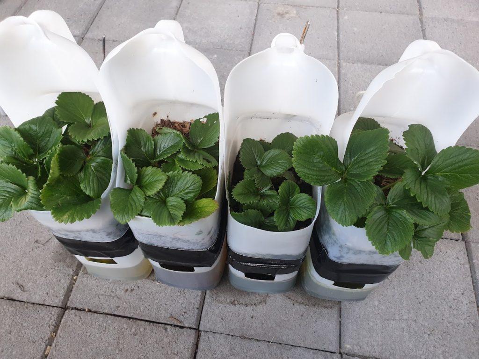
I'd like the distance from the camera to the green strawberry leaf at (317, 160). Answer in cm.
approximately 50.6 centimeters
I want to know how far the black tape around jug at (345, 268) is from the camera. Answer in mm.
approximately 603 millimeters
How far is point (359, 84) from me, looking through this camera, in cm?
approximately 103.1 centimeters
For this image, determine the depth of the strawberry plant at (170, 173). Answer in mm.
approximately 540 millimeters
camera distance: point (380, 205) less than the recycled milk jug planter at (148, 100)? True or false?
true
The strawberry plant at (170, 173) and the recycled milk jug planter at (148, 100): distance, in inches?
approximately 4.3 inches
